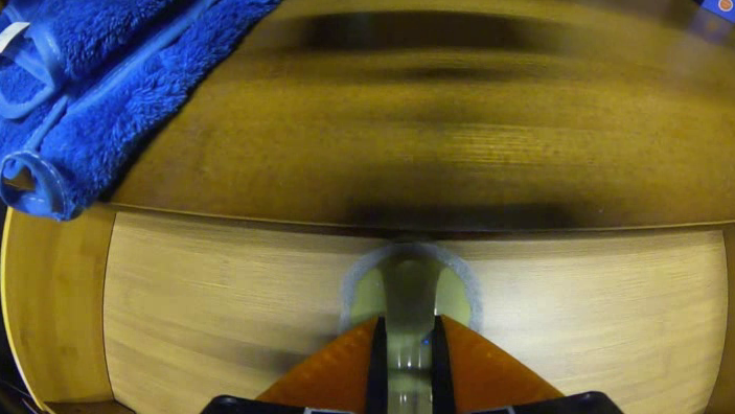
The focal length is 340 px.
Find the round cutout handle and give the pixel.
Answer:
(409, 286)

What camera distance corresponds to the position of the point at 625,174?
2.62 inches

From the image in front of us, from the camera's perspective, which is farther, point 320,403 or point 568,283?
point 568,283

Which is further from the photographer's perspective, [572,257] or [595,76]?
[572,257]

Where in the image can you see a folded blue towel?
(133, 36)

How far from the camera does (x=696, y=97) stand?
7.0cm

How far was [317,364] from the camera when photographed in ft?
0.337

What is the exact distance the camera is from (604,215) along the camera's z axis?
6.5 centimetres

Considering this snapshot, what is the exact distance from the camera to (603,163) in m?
0.069

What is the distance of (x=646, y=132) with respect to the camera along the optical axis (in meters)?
0.069

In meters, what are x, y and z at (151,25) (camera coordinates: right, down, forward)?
(-0.078, -0.068, 0.083)

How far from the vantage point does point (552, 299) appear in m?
0.169

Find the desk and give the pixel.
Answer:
(465, 140)

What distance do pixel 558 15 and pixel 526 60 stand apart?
0.038 metres

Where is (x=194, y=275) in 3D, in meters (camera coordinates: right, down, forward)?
(-0.117, 0.054, 0.206)

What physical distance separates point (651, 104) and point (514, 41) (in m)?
0.050

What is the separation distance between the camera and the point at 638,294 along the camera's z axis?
159 millimetres

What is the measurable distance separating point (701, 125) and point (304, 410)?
0.487ft

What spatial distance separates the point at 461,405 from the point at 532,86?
101 millimetres
